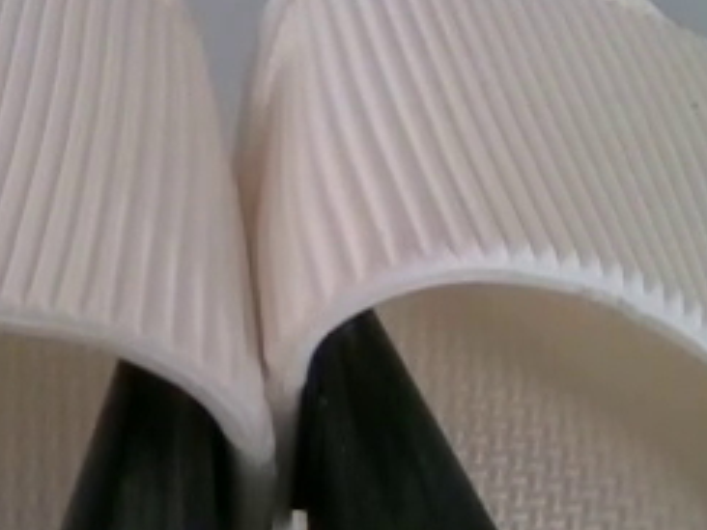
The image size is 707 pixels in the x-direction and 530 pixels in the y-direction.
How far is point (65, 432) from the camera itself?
13.5 cm

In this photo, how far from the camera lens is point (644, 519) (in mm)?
150

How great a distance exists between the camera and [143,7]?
0.483ft

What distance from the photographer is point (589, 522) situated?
14.8 centimetres
